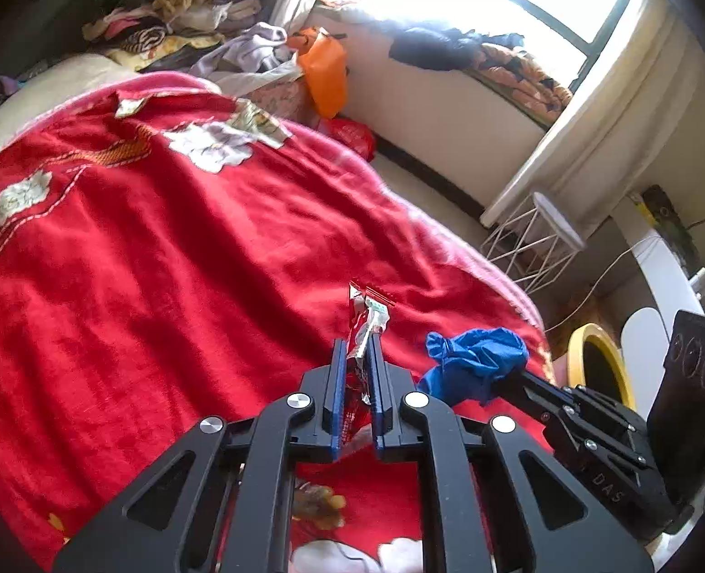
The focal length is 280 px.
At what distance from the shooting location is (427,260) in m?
0.267

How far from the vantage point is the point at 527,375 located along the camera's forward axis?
0.415 ft

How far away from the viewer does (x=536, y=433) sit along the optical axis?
0.190 metres

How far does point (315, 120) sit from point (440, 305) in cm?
132.9

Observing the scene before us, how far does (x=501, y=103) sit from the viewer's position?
3.131ft

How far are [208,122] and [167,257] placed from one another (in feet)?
0.710

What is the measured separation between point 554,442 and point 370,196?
0.247 m

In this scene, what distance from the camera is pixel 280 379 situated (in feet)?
0.495

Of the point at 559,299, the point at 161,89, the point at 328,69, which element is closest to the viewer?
the point at 161,89

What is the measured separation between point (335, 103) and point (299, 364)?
1383mm

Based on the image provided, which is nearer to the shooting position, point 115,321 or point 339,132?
point 115,321

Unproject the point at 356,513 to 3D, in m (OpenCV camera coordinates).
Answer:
(0.002, 0.128, 0.119)

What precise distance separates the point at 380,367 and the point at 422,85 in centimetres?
145.1

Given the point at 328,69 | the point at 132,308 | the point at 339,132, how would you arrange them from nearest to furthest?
the point at 132,308 → the point at 328,69 → the point at 339,132

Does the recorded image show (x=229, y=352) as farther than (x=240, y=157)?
No

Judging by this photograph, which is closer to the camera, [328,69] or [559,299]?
[328,69]

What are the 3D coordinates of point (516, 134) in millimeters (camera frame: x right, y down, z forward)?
(778, -712, 1011)

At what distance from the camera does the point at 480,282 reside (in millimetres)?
264

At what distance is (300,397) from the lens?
3.14 inches

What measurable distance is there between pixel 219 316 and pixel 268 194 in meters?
0.116

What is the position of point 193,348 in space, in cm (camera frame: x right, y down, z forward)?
(-8.5, 3.4, 13.0)

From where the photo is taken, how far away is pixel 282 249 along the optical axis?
0.601 feet

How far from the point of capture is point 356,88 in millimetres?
1234
